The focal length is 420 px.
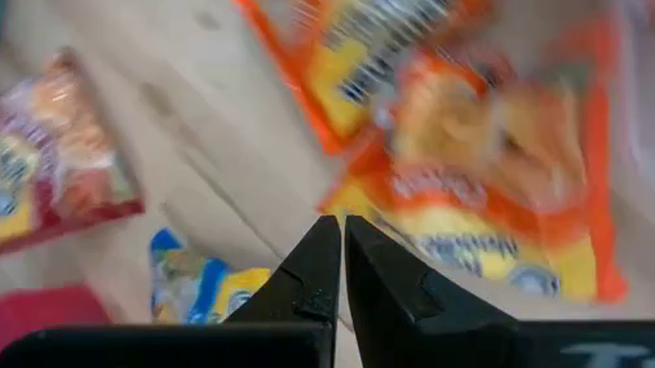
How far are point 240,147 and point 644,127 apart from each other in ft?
0.676

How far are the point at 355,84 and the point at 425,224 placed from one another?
7.5 cm

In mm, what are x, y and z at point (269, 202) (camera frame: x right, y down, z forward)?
(-36, 11, 259)

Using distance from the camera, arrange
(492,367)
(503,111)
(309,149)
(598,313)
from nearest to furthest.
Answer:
(492,367), (503,111), (598,313), (309,149)

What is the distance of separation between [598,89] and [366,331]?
0.121 meters

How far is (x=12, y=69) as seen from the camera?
13.81 inches

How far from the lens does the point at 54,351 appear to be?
0.034 meters

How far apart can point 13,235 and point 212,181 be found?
150 millimetres

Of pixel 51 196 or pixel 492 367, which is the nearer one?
pixel 492 367

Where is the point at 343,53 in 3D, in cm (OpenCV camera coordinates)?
(0.7, -6.1, 19.6)

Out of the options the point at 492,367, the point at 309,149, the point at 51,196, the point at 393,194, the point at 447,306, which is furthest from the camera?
the point at 51,196

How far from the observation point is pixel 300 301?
0.211ft

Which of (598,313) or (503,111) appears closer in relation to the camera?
(503,111)

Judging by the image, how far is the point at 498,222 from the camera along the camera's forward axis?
0.563 ft

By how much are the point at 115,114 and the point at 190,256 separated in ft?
0.421

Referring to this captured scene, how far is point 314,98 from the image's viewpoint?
0.223 metres

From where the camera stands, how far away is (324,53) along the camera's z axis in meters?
0.201

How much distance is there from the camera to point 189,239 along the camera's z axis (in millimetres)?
286

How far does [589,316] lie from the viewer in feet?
0.649

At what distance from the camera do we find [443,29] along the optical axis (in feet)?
0.598

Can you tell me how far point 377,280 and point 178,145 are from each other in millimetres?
242

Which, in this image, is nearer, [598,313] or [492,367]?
[492,367]

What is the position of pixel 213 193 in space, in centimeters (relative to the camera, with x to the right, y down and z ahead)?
(-7.5, 0.6, 27.5)
